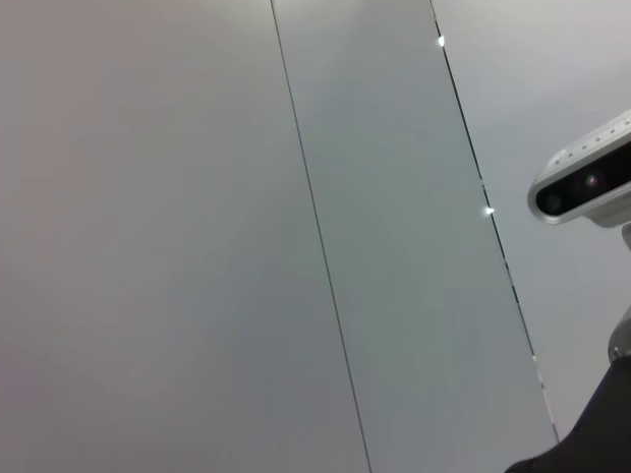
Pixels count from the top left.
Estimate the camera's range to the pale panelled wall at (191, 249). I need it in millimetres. Around 498 millimetres.
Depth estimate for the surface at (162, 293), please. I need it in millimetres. Around 462 millimetres.
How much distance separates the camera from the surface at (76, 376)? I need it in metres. Around 0.394 metres.
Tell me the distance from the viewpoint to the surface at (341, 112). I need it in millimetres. Around 738 millimetres.
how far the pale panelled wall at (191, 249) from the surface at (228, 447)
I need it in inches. Around 6.1 inches.
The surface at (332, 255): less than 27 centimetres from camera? No.
